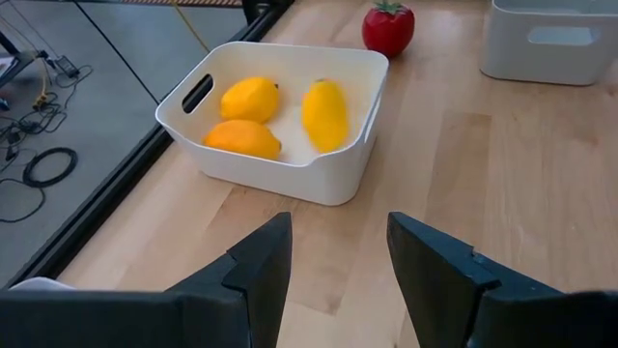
- Turn the image a quarter turn anticlockwise: which of the red tomato seen at x=389, y=18 or the yellow lemon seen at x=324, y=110 is then nearer the left-hand edge?
- The red tomato.
- Rotate this image 180 degrees: would the yellow fruit seen at x=243, y=136 then appear lower than the red tomato seen at x=389, y=18?
- No.
- Suppose a hand passes sideways just in front of the lens, blocking the yellow fruit seen at x=243, y=136 earlier than the red tomato seen at x=389, y=18. From which side, right or left, did it enter?
- Left.
- To avoid crossing, the arm entering from the image's right edge should take which object, the yellow fruit seen at x=243, y=136 or the red tomato seen at x=389, y=18?
- The red tomato.
